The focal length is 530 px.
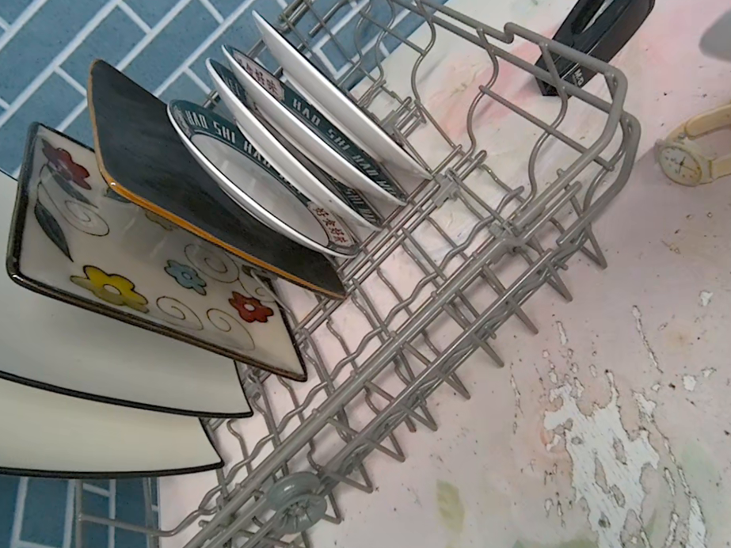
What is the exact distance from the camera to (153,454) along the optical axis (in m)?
0.41

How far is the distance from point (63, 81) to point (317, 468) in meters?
0.47

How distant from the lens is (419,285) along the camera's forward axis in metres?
0.40

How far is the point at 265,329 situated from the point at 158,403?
0.09 m

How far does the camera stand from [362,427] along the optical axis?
0.38 metres

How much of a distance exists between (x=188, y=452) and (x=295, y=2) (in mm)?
439

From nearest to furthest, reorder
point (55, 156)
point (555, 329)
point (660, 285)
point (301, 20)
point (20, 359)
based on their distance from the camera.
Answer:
point (660, 285)
point (555, 329)
point (20, 359)
point (55, 156)
point (301, 20)

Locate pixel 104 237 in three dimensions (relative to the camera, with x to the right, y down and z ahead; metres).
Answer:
(-0.178, -0.024, 0.384)

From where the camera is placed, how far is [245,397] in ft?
1.46

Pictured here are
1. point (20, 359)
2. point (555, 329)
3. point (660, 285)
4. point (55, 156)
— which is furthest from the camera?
point (55, 156)

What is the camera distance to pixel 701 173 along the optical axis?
1.008ft

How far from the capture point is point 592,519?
266 mm

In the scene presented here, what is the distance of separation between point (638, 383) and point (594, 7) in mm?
287

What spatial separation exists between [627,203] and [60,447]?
0.40 metres

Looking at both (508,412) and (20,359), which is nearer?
(508,412)

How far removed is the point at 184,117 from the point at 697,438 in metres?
0.37

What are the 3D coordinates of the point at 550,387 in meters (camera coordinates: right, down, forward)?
(0.111, 0.064, 0.310)

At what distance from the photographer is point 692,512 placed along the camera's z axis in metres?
0.24

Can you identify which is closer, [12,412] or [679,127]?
[679,127]

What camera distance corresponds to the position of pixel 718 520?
233 millimetres

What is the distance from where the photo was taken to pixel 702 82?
13.40 inches

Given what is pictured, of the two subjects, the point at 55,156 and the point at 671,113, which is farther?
the point at 55,156

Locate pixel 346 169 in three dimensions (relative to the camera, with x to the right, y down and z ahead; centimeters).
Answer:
(-1.2, -6.9, 38.3)
